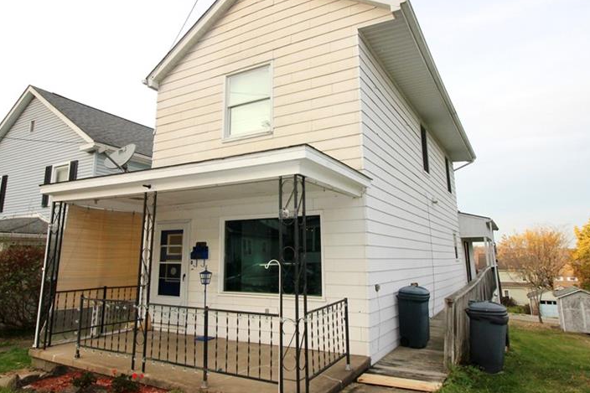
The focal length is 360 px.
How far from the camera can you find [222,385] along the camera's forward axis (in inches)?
187

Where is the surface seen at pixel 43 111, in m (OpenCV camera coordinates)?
(-10.78, -3.69, 14.73)

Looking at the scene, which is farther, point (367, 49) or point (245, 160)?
point (367, 49)

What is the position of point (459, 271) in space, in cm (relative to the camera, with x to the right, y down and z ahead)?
(652, 296, 1483)

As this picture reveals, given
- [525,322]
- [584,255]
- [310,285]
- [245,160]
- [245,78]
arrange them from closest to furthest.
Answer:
[245,160]
[310,285]
[245,78]
[525,322]
[584,255]

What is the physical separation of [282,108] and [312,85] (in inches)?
28.7

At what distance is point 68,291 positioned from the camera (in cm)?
711

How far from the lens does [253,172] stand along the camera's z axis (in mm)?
4846

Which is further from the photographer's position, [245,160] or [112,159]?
[112,159]

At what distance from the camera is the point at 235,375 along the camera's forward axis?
4.67 m

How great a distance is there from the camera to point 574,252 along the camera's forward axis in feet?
85.5

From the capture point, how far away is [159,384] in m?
4.98

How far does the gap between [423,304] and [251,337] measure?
3288 mm

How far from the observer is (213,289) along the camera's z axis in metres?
7.31

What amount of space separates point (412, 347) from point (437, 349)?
43cm

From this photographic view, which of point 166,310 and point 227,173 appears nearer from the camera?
point 227,173

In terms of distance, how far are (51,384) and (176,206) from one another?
151 inches

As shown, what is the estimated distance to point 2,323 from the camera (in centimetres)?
984

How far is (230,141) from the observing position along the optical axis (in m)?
7.50

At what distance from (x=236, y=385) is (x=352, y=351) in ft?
6.54

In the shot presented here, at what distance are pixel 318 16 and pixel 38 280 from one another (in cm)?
1025

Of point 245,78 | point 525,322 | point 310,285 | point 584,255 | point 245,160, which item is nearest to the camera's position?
point 245,160

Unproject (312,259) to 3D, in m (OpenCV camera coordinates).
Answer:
(0.28, 1.09, 6.40)
